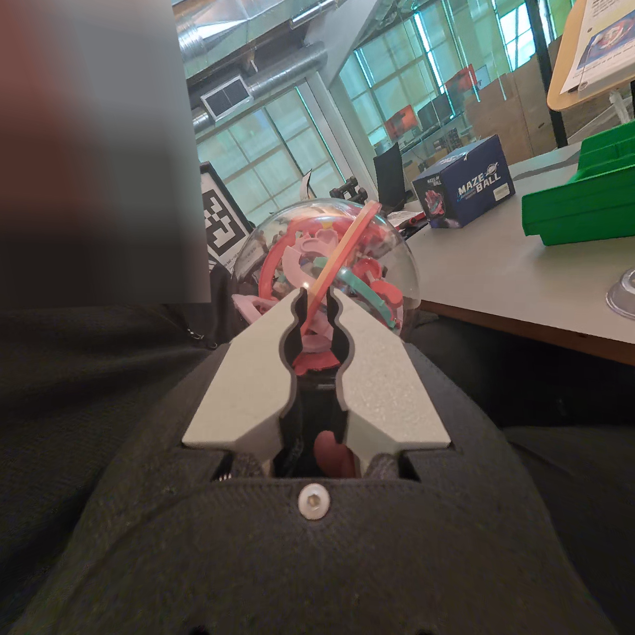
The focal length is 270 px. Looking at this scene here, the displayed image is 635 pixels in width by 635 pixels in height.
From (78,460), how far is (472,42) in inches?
261.86

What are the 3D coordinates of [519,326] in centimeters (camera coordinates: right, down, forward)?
(27.8, 1.3, 36.7)

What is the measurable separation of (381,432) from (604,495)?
0.969 feet

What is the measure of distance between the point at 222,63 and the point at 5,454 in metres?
5.089

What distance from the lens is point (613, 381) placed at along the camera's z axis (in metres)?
0.302

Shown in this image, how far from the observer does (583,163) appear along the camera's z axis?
1.626 feet

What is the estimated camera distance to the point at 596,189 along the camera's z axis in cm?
35.3

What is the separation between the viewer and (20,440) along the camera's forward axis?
0.479 feet

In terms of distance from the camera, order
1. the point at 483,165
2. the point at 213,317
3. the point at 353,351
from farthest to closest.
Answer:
the point at 483,165, the point at 213,317, the point at 353,351

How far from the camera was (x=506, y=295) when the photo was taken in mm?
414

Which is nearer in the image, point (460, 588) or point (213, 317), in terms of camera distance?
point (460, 588)

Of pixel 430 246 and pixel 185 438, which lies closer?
pixel 185 438

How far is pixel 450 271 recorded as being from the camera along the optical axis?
22.61 inches

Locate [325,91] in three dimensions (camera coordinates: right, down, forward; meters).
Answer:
(0.144, -4.012, 4.721)

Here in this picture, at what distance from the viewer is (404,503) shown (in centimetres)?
4.9

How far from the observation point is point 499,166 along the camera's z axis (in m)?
0.696

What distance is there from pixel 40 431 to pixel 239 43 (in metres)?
4.192

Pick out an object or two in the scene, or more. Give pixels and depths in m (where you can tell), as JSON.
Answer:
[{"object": "green bin", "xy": [584, 206], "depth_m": 0.377}, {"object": "grey table", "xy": [515, 275], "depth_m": 0.443}, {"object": "maze ball", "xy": [378, 254], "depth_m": 0.169}, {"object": "clear ring stand", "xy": [623, 295]}, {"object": "blue box", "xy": [464, 185], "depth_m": 0.703}]
